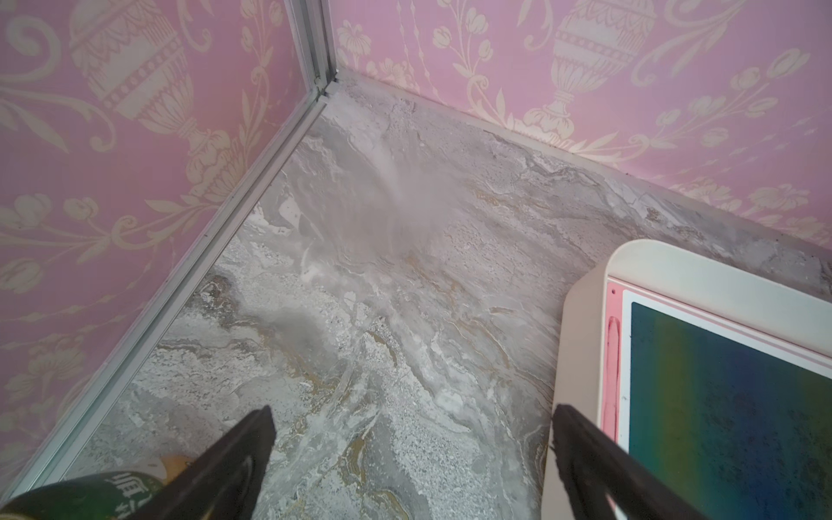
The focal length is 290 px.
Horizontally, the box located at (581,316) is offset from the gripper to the right.
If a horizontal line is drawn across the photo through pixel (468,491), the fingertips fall above it.
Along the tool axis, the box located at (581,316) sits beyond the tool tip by 13.5 cm.
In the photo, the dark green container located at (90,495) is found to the left of the gripper.
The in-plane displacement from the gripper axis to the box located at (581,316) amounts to 14.2 cm right and 6.5 cm down.
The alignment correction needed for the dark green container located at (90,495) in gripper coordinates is 14.7 cm left and 6.4 cm down.
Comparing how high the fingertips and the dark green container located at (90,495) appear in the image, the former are higher.
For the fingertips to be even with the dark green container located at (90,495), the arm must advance 1.0 cm.
